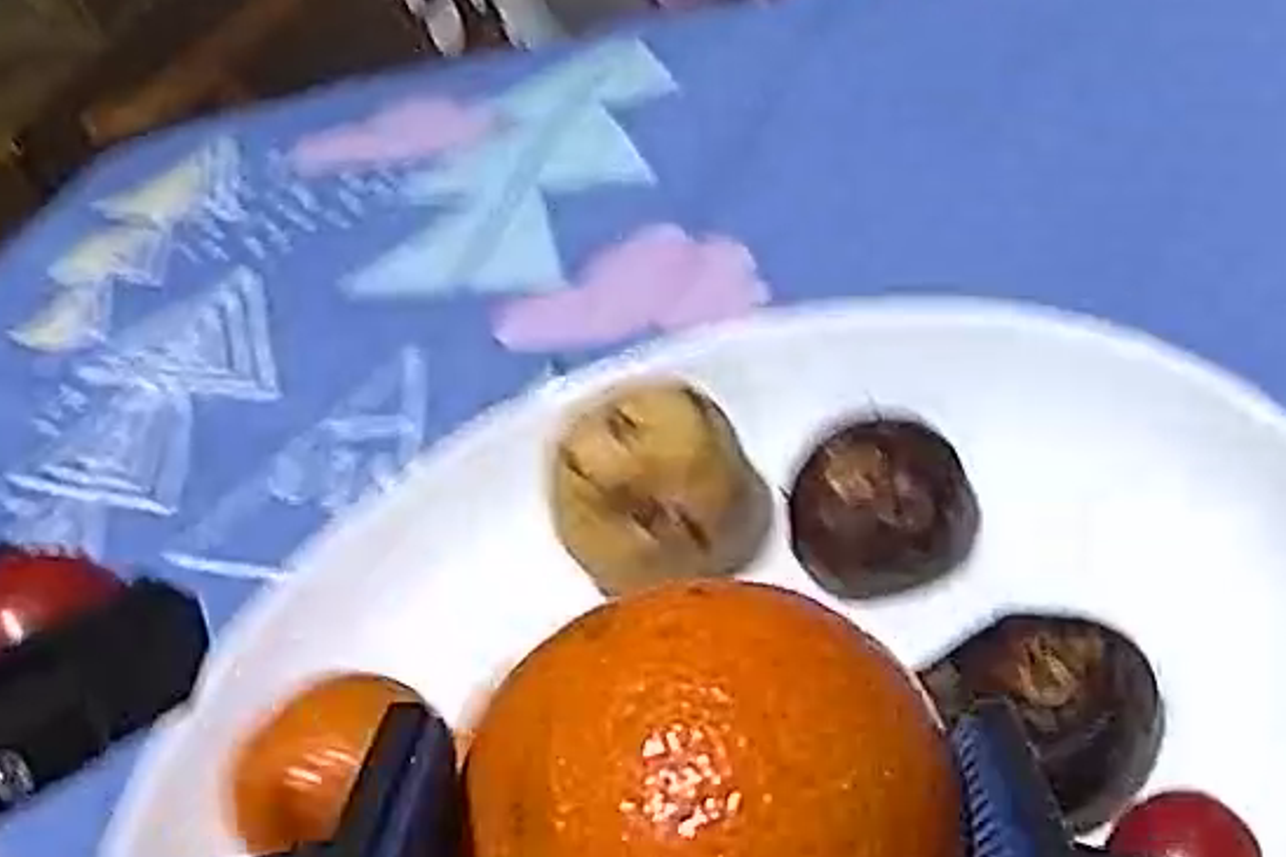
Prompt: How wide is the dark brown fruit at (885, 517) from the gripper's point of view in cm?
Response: Roughly 4cm.

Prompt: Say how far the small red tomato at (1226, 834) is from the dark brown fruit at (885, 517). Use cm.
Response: About 10cm, straight-line.

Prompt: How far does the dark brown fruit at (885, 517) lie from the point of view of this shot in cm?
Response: Its depth is about 29cm.

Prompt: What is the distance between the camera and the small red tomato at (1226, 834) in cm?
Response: Looks like 21cm.

